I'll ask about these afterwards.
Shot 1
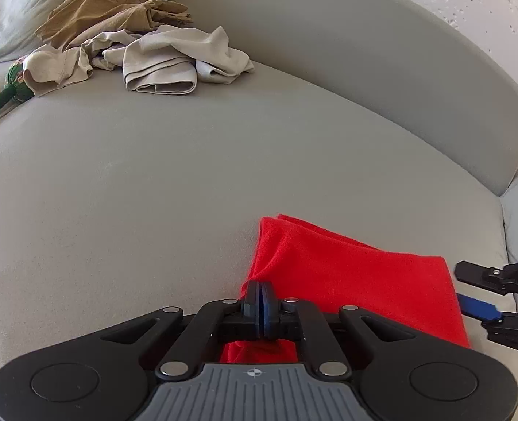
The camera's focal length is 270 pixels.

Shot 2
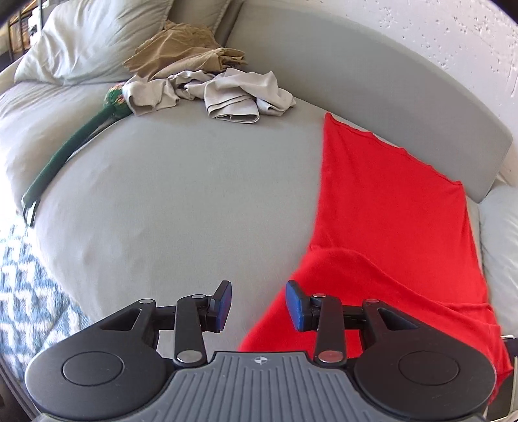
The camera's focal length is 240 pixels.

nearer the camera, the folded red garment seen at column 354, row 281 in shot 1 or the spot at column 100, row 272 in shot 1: The spot at column 100, row 272 in shot 1.
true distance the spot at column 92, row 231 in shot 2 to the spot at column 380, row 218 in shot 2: 15.1 inches.
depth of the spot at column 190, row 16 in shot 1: 17.7 inches.
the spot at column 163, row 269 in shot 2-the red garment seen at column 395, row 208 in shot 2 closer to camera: The spot at column 163, row 269 in shot 2.
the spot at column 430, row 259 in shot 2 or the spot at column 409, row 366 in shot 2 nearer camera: The spot at column 409, row 366 in shot 2.
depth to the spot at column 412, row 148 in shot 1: 15.1 inches.
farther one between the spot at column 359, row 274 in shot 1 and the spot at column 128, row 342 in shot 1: The spot at column 359, row 274 in shot 1.
